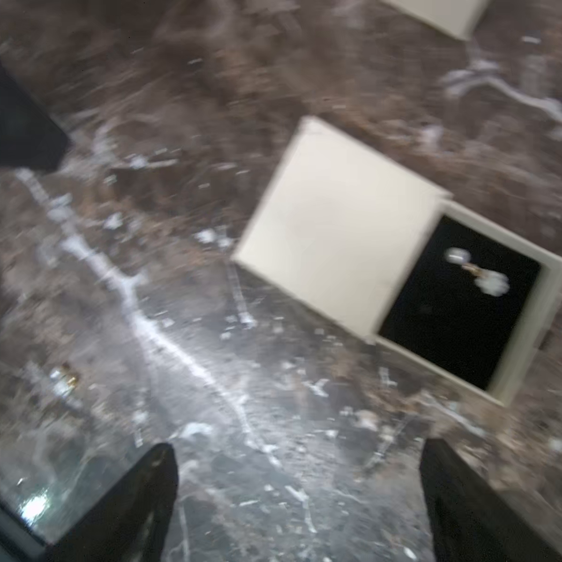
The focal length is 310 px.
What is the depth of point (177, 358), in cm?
20.2
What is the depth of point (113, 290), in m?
0.206
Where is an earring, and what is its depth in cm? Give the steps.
Pixel: (492, 282)
Opposite edges: (444, 252), (506, 292)
Span in the image = sqrt((506 - 444)^2 + (292 - 252)^2) = 74 px
Real span ≈ 3.8 cm
Distance = focal length * real span / span in the image = 310 * 3.8 / 74 = 15.9 cm
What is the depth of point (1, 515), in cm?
21.1
